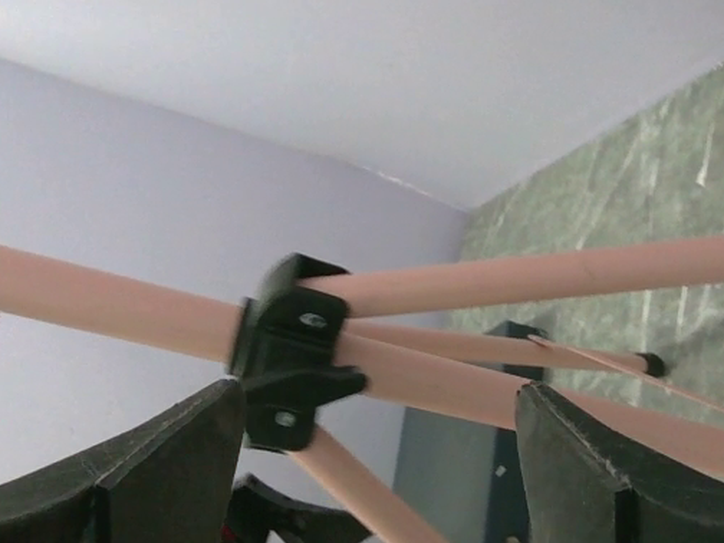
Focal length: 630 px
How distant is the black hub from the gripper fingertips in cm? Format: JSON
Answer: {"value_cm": 4.3}
